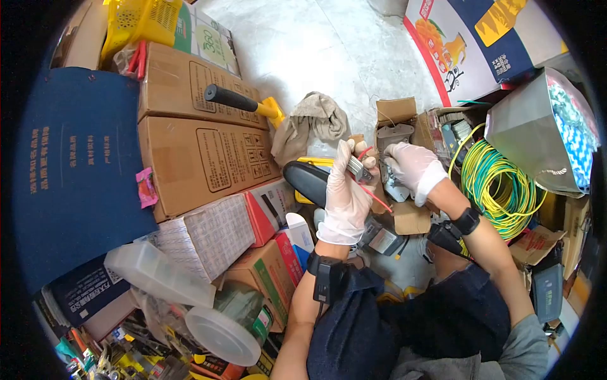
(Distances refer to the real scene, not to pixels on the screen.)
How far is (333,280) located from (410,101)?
1.118ft

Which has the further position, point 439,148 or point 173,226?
point 439,148

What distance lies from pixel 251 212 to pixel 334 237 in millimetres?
146

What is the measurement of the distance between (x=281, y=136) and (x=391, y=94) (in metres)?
0.336

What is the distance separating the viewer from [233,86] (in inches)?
15.19

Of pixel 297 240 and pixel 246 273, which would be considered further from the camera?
pixel 297 240

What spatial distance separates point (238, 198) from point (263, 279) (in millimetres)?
136

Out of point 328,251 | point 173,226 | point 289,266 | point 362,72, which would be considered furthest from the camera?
point 362,72

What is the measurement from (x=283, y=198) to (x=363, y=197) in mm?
208

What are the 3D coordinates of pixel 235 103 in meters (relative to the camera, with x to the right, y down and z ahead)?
(-0.140, -0.176, 0.321)

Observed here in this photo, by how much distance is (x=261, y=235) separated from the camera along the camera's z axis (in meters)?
0.330

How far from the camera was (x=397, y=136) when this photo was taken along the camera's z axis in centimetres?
41.2

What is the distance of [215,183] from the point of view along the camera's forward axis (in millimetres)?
305

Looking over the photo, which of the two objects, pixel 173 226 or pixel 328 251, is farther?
pixel 328 251

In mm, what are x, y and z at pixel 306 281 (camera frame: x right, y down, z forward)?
(-4, 143, 305)

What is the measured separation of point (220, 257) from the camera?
0.788ft

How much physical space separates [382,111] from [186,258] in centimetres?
40.8

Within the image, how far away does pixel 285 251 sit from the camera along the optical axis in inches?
14.91

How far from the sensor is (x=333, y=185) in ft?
0.858

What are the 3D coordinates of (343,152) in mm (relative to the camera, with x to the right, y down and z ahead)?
(47, -57, 249)

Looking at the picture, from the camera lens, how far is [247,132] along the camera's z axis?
17.17 inches

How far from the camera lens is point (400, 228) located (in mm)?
382

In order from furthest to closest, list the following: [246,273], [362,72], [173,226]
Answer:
[362,72] → [246,273] → [173,226]
